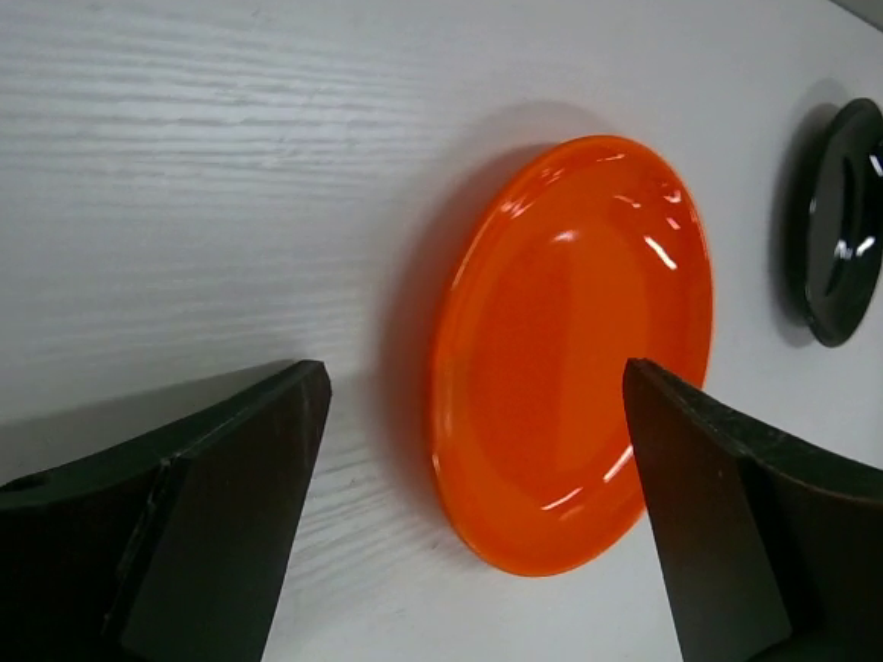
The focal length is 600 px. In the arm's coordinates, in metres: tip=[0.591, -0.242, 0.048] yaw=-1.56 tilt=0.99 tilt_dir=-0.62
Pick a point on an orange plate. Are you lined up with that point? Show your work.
Orange plate: at (570, 349)
Where the gripper would land if lowered straight down: (431, 359)
Offset right in the image ≈ 0.066 m
Offset up in the image ≈ -0.010 m
Image right, in the arm's axes = (cos(yaw), sin(yaw)) = (cos(-1.56), sin(-1.56)) = (0.011, -1.000)
Image up, in the arm's axes = (-sin(yaw), cos(yaw)) = (1.000, 0.011)
Move = offset right × image right + offset up × image up = 0.066 × (0.011, -1.000) + (-0.010) × (1.000, 0.011) = (-0.009, -0.066) m
Target = tip + move = (0.591, -0.242) + (-0.009, -0.066) = (0.582, -0.308) m
Distance to move = √((-0.009)² + (-0.066)²) = 0.067 m
Lined up (within 0.02 m)? 0.067 ≥ 0.02, so no
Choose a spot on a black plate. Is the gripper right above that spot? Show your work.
Black plate: at (847, 219)
Where the gripper would land if lowered straight down: (431, 359)
Offset right in the image ≈ 0.324 m
Offset up in the image ≈ 0.033 m
Image right, in the arm's axes = (cos(yaw), sin(yaw)) = (cos(-1.56), sin(-1.56)) = (0.011, -1.000)
Image up, in the arm's axes = (-sin(yaw), cos(yaw)) = (1.000, 0.011)
Move = offset right × image right + offset up × image up = 0.324 × (0.011, -1.000) + 0.033 × (1.000, 0.011) = (0.037, -0.324) m
Target = tip + move = (0.591, -0.242) + (0.037, -0.324) = (0.628, -0.566) m
Distance to move = √(0.037² + (-0.324)²) = 0.326 m
Lined up (within 0.02 m)? 0.326 ≥ 0.02, so no
